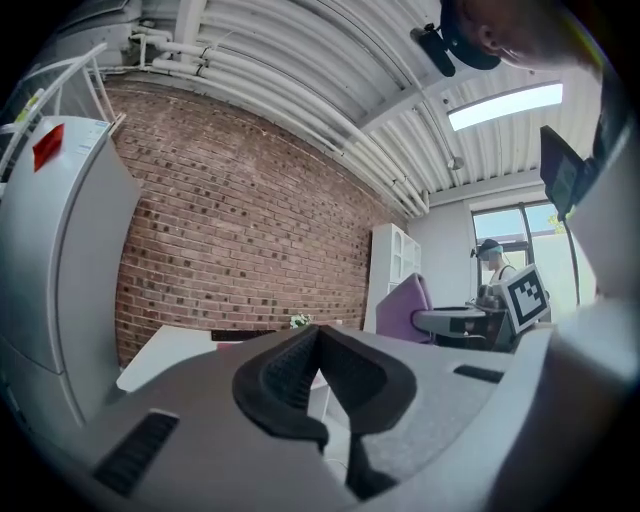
camera-to-spot at pixel <422, 146> distance: 1.47 meters.
depth reading for the spot at pixel <197, 180>: 0.79 meters.
d_depth(the spot at pixel <386, 196>, the spot at pixel <353, 281>): 0.67 meters.
the spot at pixel <426, 177> compared to the spot at pixel <269, 338>, nearer: The spot at pixel <269, 338>.
